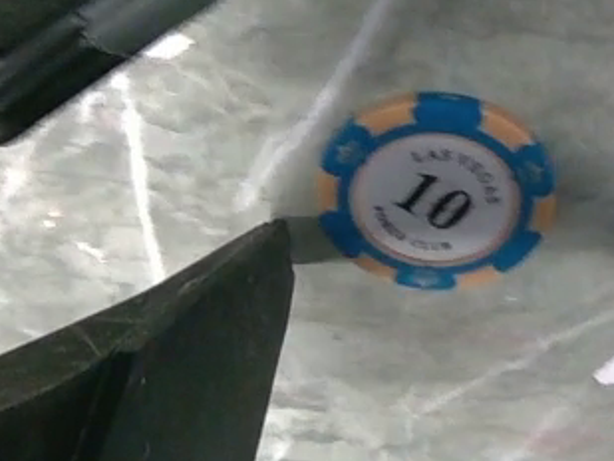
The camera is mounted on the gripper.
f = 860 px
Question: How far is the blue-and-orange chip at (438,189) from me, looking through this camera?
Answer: Roughly 145 mm from the viewpoint.

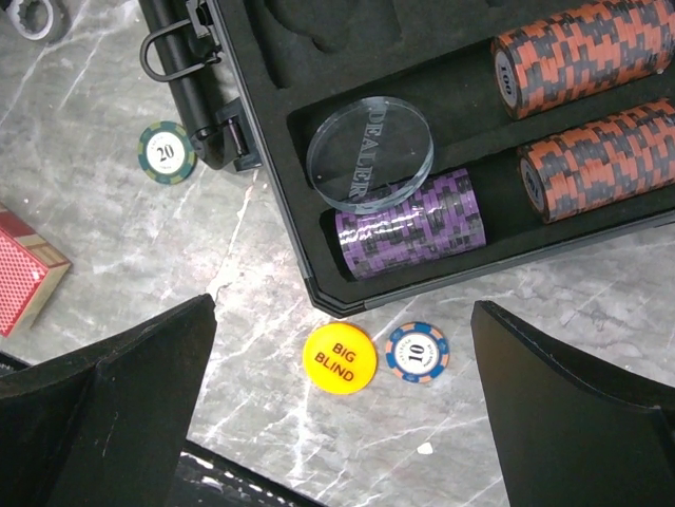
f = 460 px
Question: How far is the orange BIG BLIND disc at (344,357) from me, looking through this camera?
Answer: Roughly 300 mm from the viewpoint.

